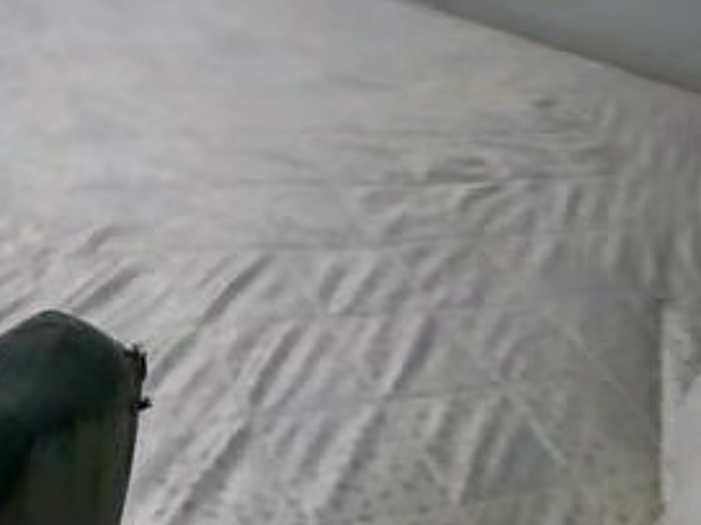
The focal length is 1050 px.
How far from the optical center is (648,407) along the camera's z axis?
28.84 inches

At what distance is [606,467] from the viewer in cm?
67.2

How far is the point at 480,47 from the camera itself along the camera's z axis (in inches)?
49.91

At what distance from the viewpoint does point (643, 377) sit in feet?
2.507

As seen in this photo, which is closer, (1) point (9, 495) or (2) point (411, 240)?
(1) point (9, 495)

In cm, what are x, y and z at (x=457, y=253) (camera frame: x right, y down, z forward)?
(8.8, -0.6, 85.8)

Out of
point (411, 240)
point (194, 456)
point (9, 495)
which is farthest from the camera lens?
point (411, 240)

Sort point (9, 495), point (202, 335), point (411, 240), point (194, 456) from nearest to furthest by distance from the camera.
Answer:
point (9, 495) < point (194, 456) < point (202, 335) < point (411, 240)

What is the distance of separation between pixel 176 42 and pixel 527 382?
0.580 meters

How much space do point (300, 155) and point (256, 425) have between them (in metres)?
0.364

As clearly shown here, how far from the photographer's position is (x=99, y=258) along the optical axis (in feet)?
2.484

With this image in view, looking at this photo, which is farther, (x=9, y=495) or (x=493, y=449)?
(x=493, y=449)

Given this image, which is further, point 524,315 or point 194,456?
point 524,315

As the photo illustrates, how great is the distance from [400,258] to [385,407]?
0.184m

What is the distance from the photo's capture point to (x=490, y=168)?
99.9 cm

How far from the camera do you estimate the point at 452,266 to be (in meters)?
0.841

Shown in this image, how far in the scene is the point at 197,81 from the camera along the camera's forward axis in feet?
3.409

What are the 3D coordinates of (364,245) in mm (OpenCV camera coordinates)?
(12, -12, 842)

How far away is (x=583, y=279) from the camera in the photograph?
860 mm

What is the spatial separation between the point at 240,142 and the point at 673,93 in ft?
1.891

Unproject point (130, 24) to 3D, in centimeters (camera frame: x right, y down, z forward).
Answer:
(-22.9, -24.7, 113.2)

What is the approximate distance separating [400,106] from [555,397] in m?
0.446

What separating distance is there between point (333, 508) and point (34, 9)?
0.732 m
